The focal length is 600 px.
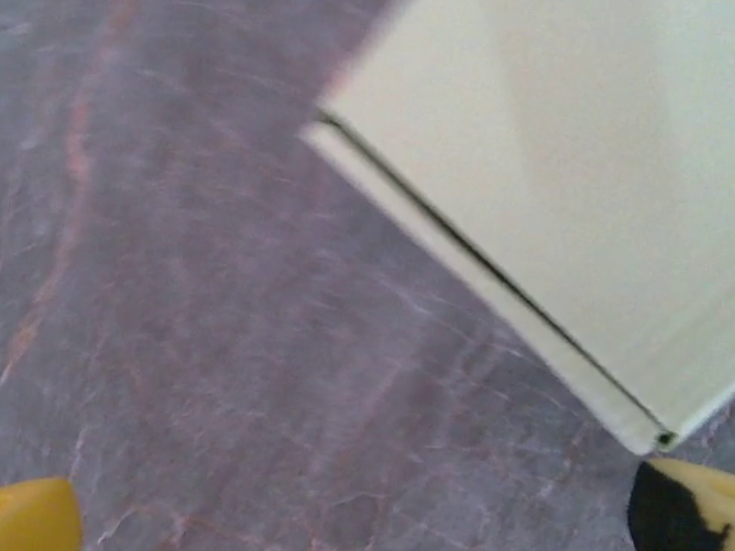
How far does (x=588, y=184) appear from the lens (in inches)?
4.59

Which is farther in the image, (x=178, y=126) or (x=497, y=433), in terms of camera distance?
(x=178, y=126)

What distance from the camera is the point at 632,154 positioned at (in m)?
0.114

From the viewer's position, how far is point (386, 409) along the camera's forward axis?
177mm

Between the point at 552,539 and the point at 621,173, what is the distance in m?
0.099

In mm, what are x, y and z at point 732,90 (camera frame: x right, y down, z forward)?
(65, -33, 108)

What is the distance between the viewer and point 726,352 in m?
0.108

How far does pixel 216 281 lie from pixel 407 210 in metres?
0.093

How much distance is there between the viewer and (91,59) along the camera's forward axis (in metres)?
0.224

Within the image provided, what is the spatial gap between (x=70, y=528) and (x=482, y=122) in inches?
4.15

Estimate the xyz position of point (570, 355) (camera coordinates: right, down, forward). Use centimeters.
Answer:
(4.0, 1.6, 11.9)

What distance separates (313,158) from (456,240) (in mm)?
76

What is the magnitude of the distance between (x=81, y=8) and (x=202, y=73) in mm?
69

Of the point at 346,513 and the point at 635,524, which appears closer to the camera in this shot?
the point at 635,524

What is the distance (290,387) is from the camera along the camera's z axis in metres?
0.189

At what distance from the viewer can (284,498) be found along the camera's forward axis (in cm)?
19.0

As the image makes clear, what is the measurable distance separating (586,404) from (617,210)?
0.205 ft

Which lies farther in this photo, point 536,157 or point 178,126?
point 178,126

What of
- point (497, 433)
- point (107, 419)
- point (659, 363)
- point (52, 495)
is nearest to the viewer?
point (52, 495)

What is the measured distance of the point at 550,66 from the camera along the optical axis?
0.120 meters

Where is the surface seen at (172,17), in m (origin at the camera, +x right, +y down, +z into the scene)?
(-0.070, -0.092, 0.210)

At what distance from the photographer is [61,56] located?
230mm

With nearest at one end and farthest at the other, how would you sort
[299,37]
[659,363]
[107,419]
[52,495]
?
[52,495] < [659,363] < [299,37] < [107,419]
